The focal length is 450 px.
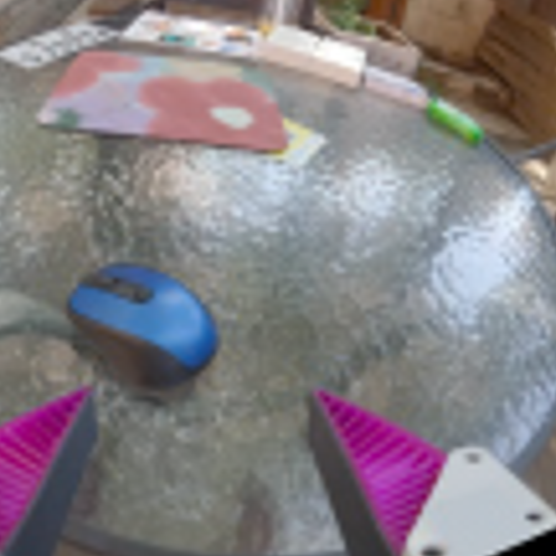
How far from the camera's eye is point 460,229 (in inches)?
16.86

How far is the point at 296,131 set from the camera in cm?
47.3

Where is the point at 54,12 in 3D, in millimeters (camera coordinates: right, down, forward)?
(-1228, -1501, 1999)

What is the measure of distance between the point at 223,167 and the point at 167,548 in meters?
0.316

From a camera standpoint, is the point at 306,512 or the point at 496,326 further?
the point at 496,326

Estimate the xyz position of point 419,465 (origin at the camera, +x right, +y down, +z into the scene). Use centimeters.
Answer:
(4.0, 5.1, 11.0)

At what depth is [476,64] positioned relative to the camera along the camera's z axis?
334.8 cm

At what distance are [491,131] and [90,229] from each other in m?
3.050

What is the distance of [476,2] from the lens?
295.9cm

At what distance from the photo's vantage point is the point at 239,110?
472mm

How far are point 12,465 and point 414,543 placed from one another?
0.099 meters

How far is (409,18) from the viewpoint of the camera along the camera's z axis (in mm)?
3065

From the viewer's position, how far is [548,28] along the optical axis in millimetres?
2429

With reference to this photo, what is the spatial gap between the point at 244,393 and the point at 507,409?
0.198m

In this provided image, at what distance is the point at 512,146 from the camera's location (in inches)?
103.64

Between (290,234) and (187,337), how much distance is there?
0.147m

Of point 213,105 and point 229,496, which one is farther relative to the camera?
point 213,105

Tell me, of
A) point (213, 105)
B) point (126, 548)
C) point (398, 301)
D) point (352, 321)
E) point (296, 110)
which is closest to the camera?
point (126, 548)

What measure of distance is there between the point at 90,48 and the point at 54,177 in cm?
29.7

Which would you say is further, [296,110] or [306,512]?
[296,110]

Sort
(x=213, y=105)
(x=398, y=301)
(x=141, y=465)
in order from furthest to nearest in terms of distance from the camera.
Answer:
1. (x=213, y=105)
2. (x=398, y=301)
3. (x=141, y=465)

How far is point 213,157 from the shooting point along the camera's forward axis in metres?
0.404

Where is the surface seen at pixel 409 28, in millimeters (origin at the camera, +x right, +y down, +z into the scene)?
(1145, -1951, 3133)
